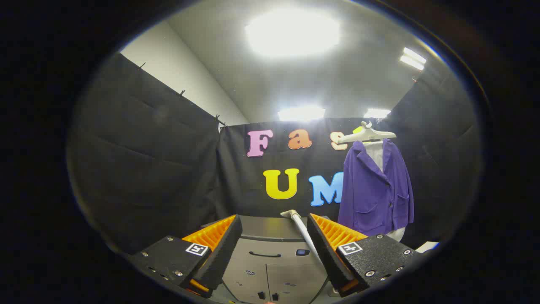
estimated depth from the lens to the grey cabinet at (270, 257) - 377 mm
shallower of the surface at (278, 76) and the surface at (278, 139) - The surface at (278, 139)
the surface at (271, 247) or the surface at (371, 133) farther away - The surface at (371, 133)
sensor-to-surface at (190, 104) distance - 965 mm
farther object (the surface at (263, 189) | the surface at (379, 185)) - The surface at (263, 189)
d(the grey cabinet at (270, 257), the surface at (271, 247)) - 51 mm
